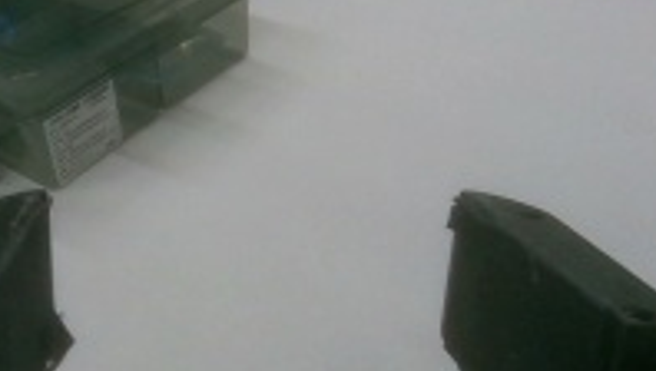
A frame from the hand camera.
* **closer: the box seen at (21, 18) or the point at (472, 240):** The point at (472, 240)
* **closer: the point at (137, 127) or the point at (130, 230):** The point at (130, 230)
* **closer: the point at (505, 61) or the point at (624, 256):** The point at (624, 256)
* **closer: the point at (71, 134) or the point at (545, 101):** The point at (71, 134)
